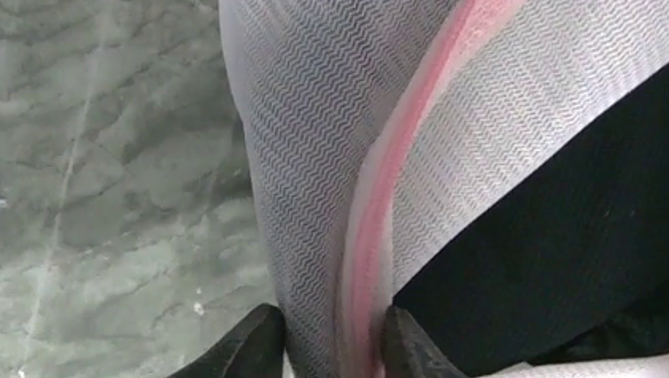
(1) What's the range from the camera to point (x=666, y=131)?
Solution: It's 161mm away.
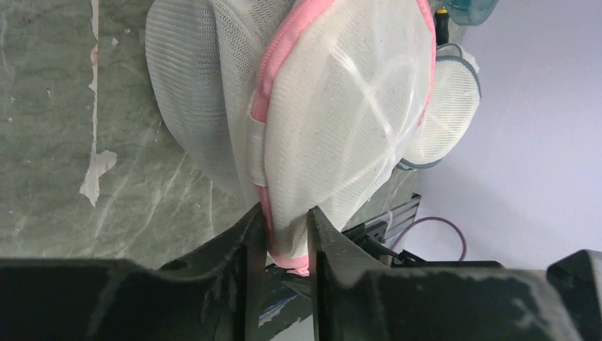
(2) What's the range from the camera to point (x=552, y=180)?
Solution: It's 546mm away.
